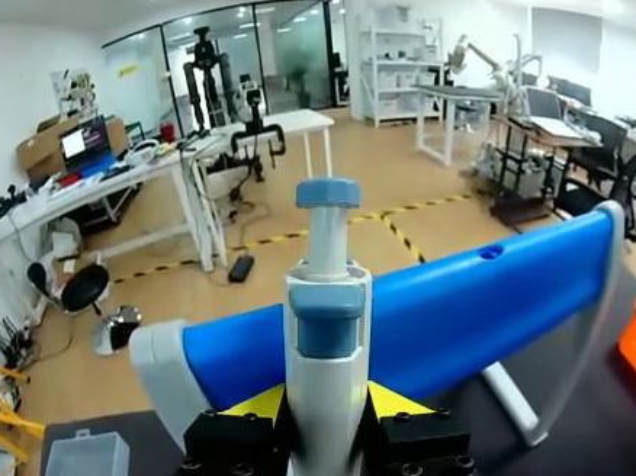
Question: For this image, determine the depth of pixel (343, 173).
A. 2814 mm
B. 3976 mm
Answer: A.

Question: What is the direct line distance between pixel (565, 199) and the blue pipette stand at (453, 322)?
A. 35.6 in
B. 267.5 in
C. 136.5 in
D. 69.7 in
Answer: D.

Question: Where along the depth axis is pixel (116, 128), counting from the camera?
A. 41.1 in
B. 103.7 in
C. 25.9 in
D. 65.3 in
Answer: B.

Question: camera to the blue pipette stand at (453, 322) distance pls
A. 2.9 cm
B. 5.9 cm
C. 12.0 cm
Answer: C.

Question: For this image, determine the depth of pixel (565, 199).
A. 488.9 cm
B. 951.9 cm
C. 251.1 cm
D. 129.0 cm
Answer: D.

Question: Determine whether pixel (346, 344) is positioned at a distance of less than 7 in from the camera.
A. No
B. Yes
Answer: B.

